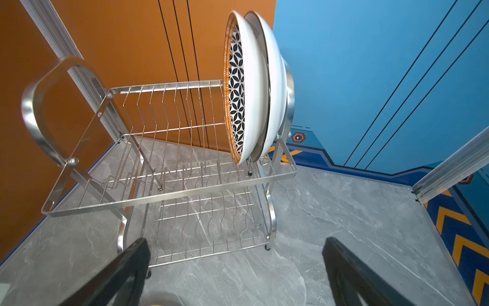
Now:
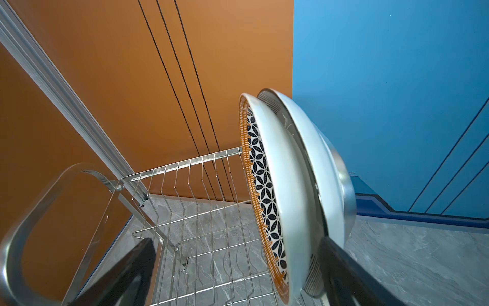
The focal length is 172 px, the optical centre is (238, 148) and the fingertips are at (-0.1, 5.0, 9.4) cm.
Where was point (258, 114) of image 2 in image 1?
[242, 28]
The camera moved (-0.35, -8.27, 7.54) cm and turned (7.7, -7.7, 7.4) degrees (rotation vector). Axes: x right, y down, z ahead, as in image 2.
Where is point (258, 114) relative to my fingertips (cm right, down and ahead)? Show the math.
In image 1: (242, 28)
Lens distortion: small, but non-square pixels can throw off triangulation
Depth ≈ 12.9 cm
Right of the camera ≈ 1.5 cm
Down from the camera ≈ -2.4 cm
From the fingertips = (right, down, depth) − fingertips = (1.5, -2.4, 12.9) − (-0.1, 5.0, 9.4) = (1.6, -7.4, 3.5) cm
Between the fingers? no
